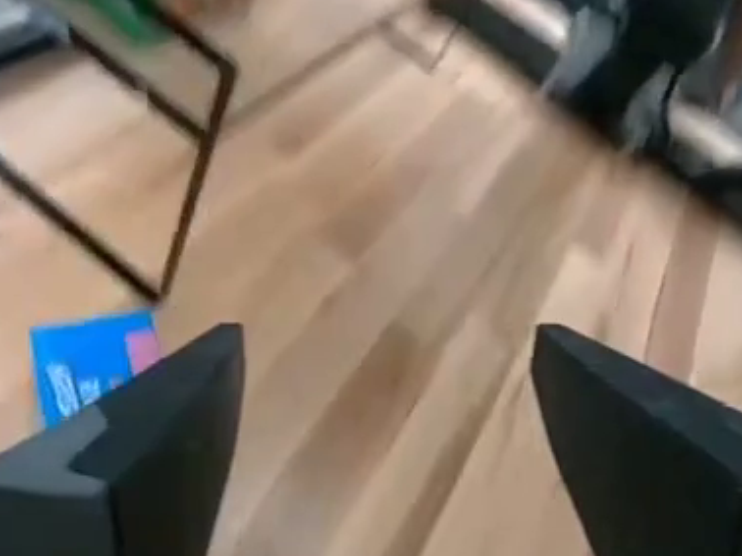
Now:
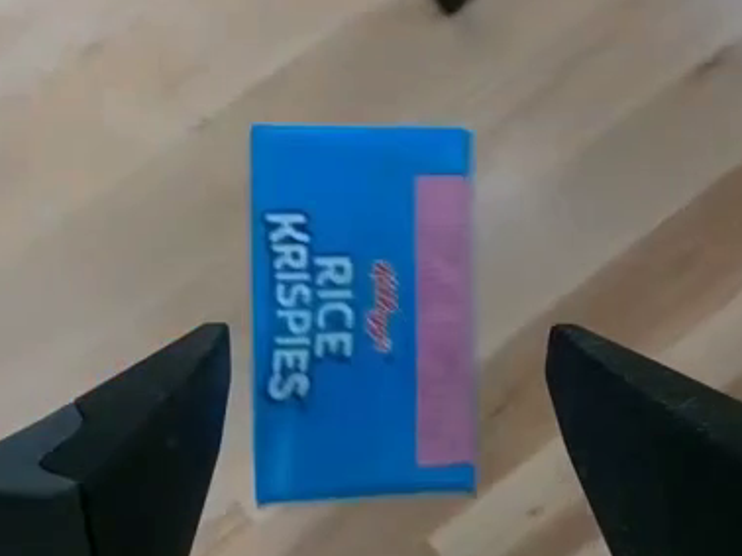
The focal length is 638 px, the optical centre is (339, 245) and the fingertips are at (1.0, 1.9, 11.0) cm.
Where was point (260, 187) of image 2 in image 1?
[39, 355]
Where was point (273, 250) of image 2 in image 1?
[53, 385]
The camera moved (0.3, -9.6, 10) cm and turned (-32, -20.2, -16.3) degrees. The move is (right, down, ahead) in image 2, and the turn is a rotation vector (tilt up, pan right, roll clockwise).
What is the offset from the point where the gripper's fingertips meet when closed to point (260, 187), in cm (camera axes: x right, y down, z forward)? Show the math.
In image 1: (39, 355)
Lens distortion: small
Corrected for the turn = (39, 355) rotated by (32, 20.2, 16.3) degrees = (305, -67)
Disparity in y = -67 − 187 = -254 px
Pixels from centre = -67 − 245 = -312 px
Depth = (focal length × move down − pixels from centre × move ahead) ÷ disparity = (638 × (-9.6) − (-312) × 10) ÷ (-254) = (-6124.8 − (-3120)) ÷ (-254) = -3004.8 ÷ (-254) = 11.8 cm
Right of the camera = (x − centre x) × depth ÷ focal length = (260 − 339) × 11.8 ÷ 638 = -1.5 cm
Down from the camera = (y − centre y) × depth ÷ focal length = (187 − 245) × 11.8 ÷ 638 = -1.1 cm
Offset = (right, down, depth) − fingertips = (-1.5, -1.1, 11.8) − (1.0, 1.9, 11.0) = (-2.5, -3.0, 0.8) cm
Would closing now pinch that exact spot? no
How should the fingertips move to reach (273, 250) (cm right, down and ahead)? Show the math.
In image 1: (53, 385)
Lens distortion: small
Corrected for the turn = (53, 385) rotated by (32, 20.2, 16.3) degrees = (313, -32)
Disparity in y = -32 − 250 = -282 px
Pixels from centre = -32 − 245 = -277 px
Depth = (focal length × move down − pixels from centre × move ahead) ÷ disparity = (638 × (-9.6) − (-277) × 10) ÷ (-282) = (-6124.8 − (-2770)) ÷ (-282) = -3354.8 ÷ (-282) = 11.9 cm
Right of the camera = (x − centre x) × depth ÷ focal length = (273 − 339) × 11.9 ÷ 638 = -1.2 cm
Down from the camera = (y − centre y) × depth ÷ focal length = (250 − 245) × 11.9 ÷ 638 = 0.1 cm
Offset = (right, down, depth) − fingertips = (-1.2, 0.1, 11.9) − (1.0, 1.9, 11.0) = (-2.2, -1.8, 0.9) cm
Would closing now pinch that exact spot? maybe
